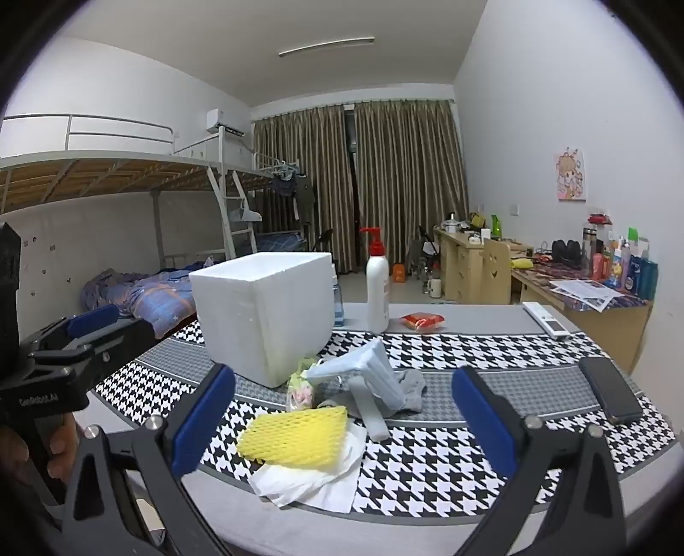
Point 287,227 lies at roughly 4.12 meters from the camera.
Point 511,209 lies at roughly 1.97 meters from the camera.
Point 546,350 lies at roughly 0.36 meters from the camera.
